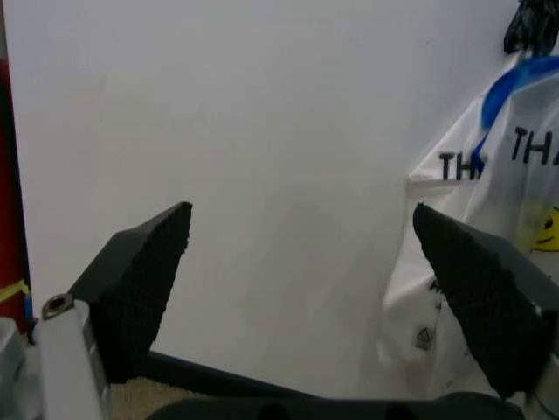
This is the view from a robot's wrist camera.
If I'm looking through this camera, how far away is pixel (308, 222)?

45.4 cm

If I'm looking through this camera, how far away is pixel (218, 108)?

44.2 cm

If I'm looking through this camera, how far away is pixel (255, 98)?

43.3 cm

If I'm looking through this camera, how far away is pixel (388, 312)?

44.6 cm

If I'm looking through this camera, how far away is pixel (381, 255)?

44.9 cm

